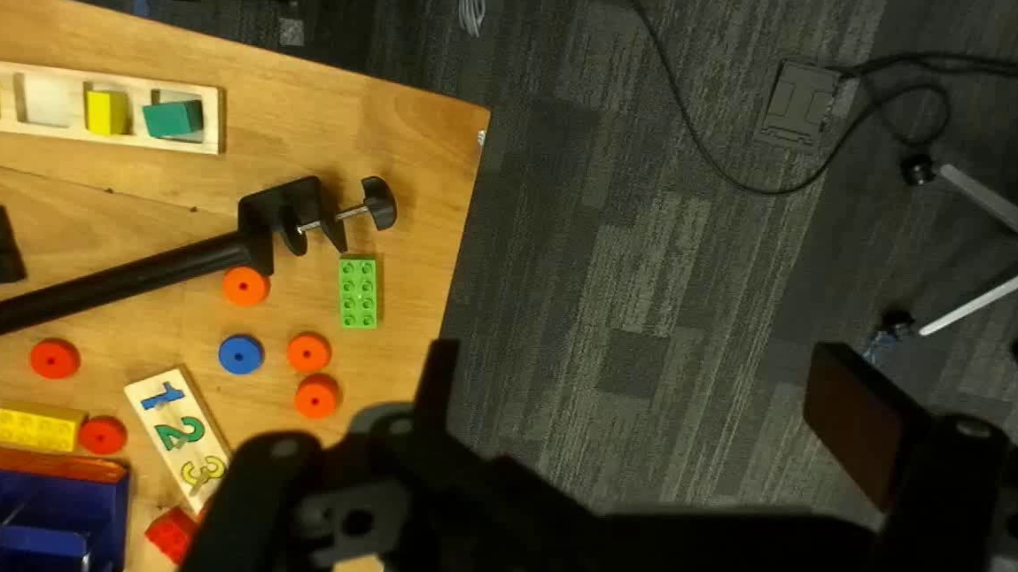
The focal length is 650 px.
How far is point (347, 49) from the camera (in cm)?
130.5
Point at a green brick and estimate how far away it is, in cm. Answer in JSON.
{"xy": [358, 292], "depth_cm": 57.1}
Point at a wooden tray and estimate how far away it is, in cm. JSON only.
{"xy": [43, 103], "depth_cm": 51.4}
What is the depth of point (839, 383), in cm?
14.6
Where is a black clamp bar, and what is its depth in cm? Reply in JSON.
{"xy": [124, 282], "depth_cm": 53.2}
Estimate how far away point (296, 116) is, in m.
0.536
